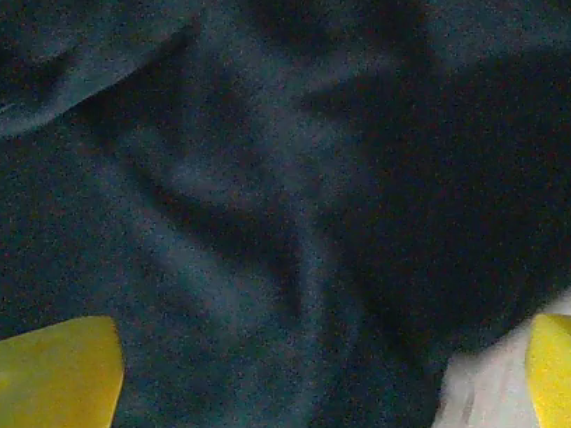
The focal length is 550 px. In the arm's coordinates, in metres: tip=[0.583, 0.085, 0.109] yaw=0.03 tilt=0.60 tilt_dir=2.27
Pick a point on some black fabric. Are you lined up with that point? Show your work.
Black fabric: at (319, 105)
Going straight down, the gripper lands at: (433, 246)
Error right in the image ≈ -0.037 m
Error up in the image ≈ 0.046 m
Image right, in the arm's axes = (cos(yaw), sin(yaw)) = (cos(0.03), sin(0.03)) = (1.000, 0.030)
Image up, in the arm's axes = (-sin(yaw), cos(yaw)) = (-0.030, 1.000)
Move = error right × image right + error up × image up = -0.037 × (1.000, 0.030) + 0.046 × (-0.030, 1.000) = (-0.038, 0.045) m
New position = tip + move = (0.583, 0.085) + (-0.038, 0.045) = (0.545, 0.130) m
Length of the move = √((-0.038)² + 0.045²) = 0.059 m
Lined up (within 0.02 m)? 0.059 ≥ 0.02, so no
